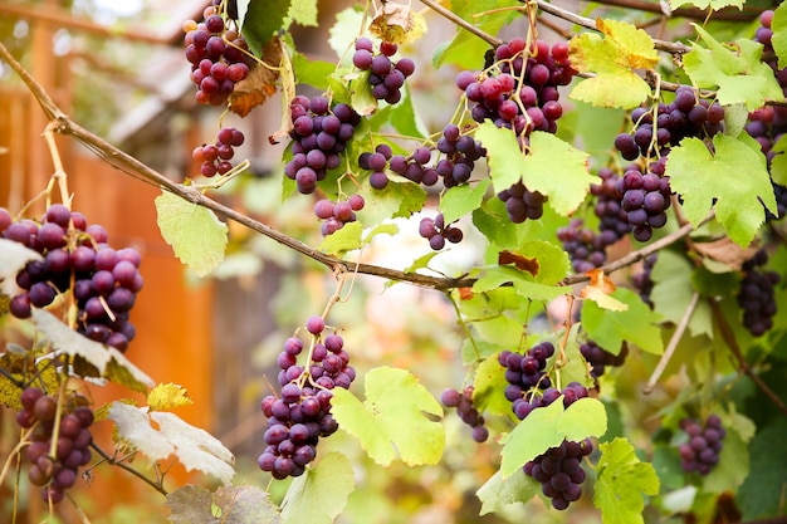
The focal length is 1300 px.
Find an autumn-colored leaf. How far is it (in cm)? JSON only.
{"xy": [258, 81], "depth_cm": 119.5}
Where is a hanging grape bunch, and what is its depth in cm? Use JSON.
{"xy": [303, 400], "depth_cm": 108.3}
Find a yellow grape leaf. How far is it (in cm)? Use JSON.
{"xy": [612, 64], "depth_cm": 113.8}
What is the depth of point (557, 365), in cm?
121.5
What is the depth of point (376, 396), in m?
1.122
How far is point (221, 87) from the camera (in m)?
1.177
